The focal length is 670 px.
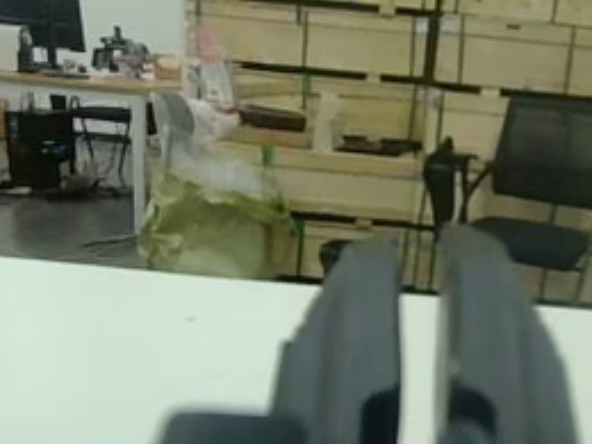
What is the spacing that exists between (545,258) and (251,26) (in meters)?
1.683

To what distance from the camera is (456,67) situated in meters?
2.826

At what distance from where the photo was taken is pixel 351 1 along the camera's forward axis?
3014 mm

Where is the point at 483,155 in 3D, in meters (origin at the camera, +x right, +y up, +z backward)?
(0.759, 0.275, -2.698)

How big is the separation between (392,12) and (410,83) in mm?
306

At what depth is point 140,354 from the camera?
489 millimetres

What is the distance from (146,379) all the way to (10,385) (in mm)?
78

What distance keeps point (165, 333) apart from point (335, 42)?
2.676 m

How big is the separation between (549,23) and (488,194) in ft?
2.436

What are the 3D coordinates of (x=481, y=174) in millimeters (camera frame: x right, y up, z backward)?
(736, 197, -2643)

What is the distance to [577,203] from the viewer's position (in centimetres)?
248.4

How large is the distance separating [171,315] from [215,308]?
0.036m

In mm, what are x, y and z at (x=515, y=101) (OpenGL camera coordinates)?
(833, 467, -2531)

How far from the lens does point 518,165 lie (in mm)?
2558

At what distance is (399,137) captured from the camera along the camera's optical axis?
9.654 feet

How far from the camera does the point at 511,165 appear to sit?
256.8 cm

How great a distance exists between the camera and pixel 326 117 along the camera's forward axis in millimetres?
3062

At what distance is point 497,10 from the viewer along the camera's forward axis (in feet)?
9.463
